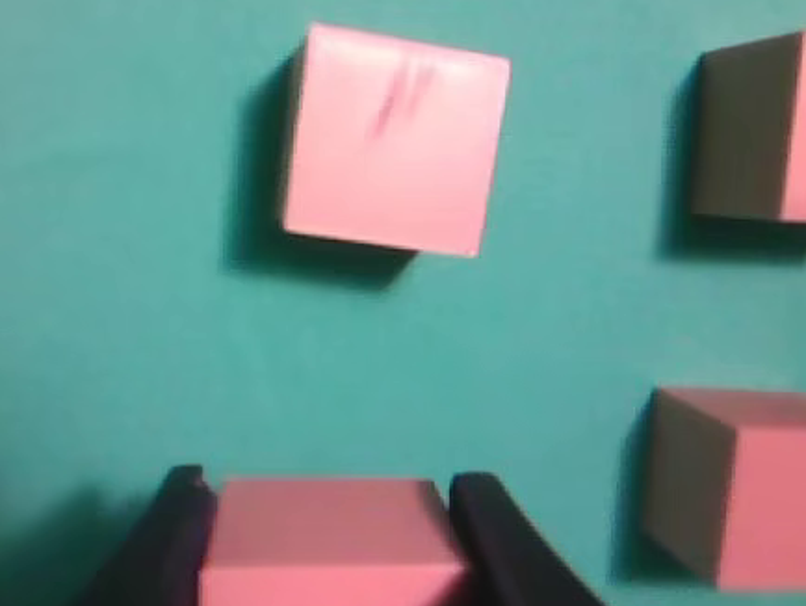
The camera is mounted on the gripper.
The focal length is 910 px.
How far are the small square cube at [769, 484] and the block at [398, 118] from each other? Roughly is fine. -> ~0.09m
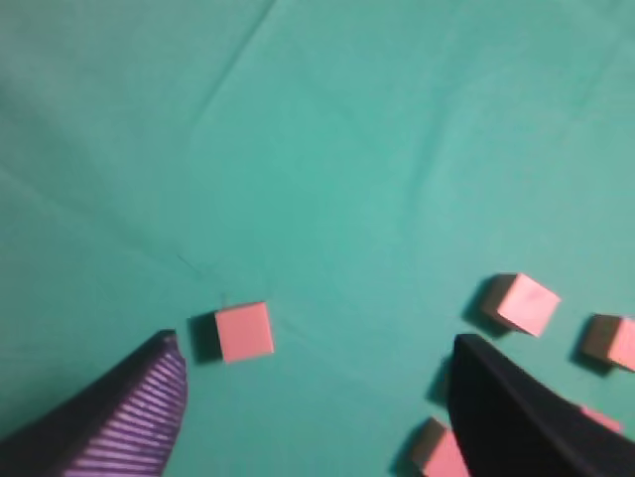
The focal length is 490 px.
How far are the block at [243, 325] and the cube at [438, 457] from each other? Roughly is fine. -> ~0.15m
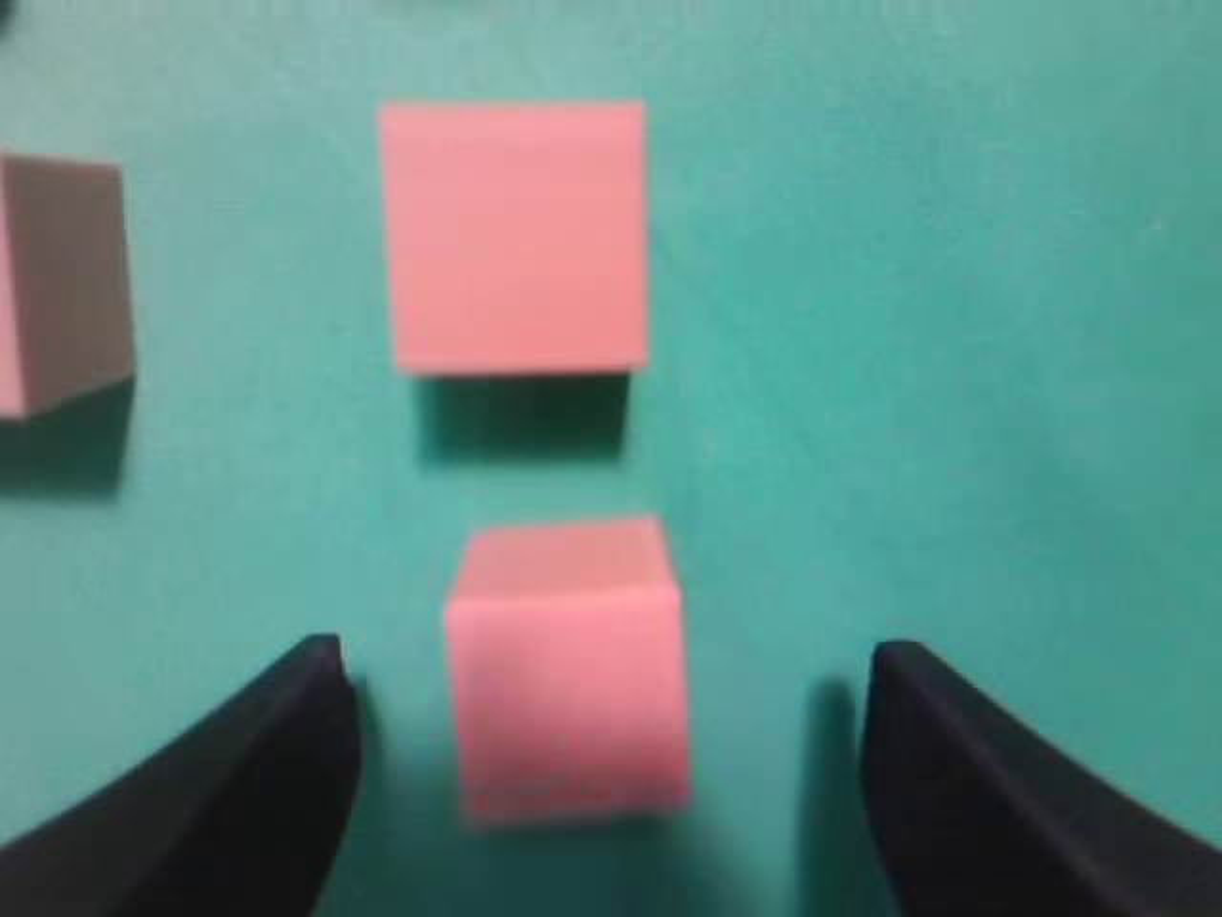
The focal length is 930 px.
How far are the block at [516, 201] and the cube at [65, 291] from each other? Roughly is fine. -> ~0.06m
